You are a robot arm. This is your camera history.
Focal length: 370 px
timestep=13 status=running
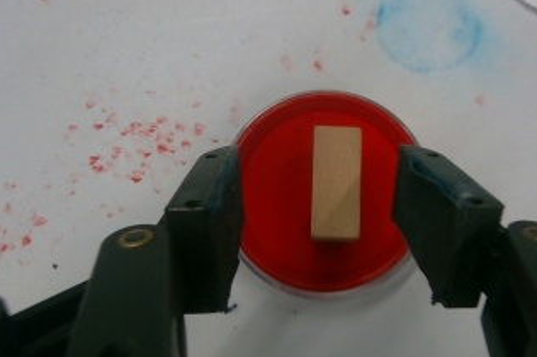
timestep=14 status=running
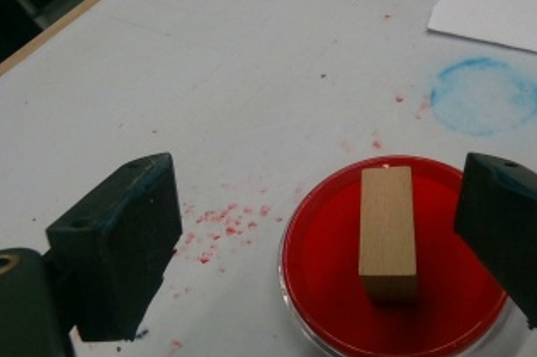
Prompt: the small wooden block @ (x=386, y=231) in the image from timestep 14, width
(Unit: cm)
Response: 1.4 centimeters.

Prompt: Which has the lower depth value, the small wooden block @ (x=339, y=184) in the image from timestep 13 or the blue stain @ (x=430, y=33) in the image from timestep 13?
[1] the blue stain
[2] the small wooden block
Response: 2

